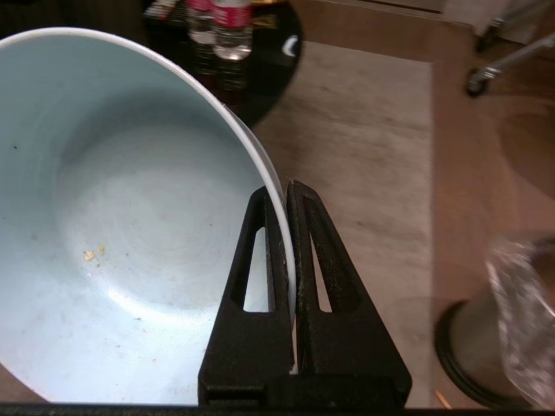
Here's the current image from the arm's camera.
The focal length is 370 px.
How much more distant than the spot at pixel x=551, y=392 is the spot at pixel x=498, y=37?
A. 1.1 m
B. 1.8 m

A

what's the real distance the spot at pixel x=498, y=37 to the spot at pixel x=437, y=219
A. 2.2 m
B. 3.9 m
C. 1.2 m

C

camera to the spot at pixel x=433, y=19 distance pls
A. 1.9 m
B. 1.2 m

A

